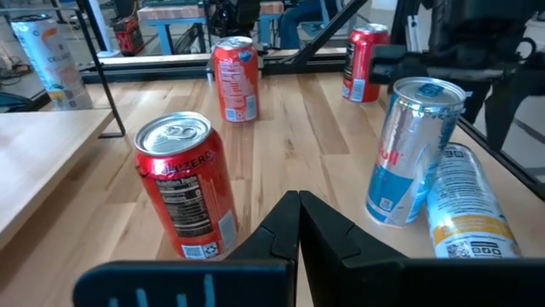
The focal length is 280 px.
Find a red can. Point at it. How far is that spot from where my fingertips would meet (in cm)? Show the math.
Where the fingertips would meet: at (299, 204), depth: about 11.0 cm
Red can: at (370, 35), depth: about 42.4 cm
Ahead = object depth - fingertip depth = 42.4 - 11.0 = 31.4 cm
Right of the fingertips: about 13.8 cm
Down from the fingertips: about -20.5 cm
Total distance = sqrt(ahead^2 + right^2 + down^2) = sqrt(31.4^2 + 13.8^2 + (-20.5)^2) = 40.0 cm
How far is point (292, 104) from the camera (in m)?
0.50
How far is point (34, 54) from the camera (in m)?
0.43
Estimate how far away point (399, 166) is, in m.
0.23
